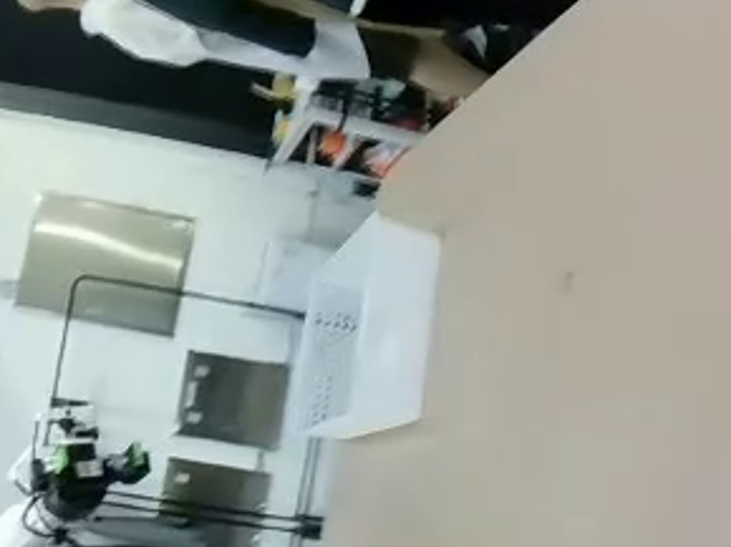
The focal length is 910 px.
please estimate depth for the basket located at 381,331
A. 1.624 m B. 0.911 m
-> B
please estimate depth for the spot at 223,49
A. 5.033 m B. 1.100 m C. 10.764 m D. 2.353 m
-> D
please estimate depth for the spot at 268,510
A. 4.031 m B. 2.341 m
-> A
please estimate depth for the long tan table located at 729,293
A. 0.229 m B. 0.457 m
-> B
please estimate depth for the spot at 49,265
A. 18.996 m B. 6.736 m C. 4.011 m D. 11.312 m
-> C
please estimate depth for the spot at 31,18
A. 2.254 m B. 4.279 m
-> B
